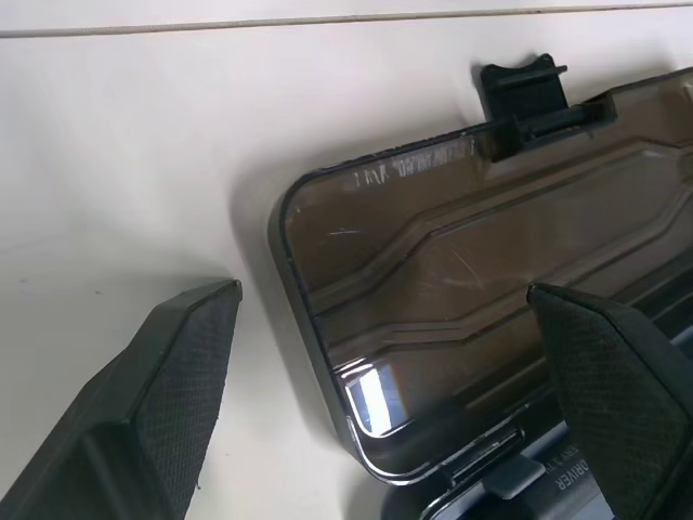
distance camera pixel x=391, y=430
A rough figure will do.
Roughly 0.11m

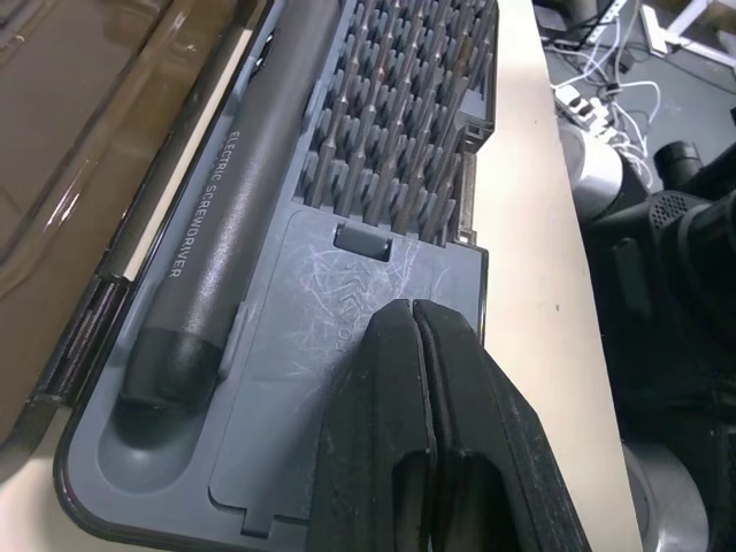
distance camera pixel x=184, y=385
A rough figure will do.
Roughly 0.08m

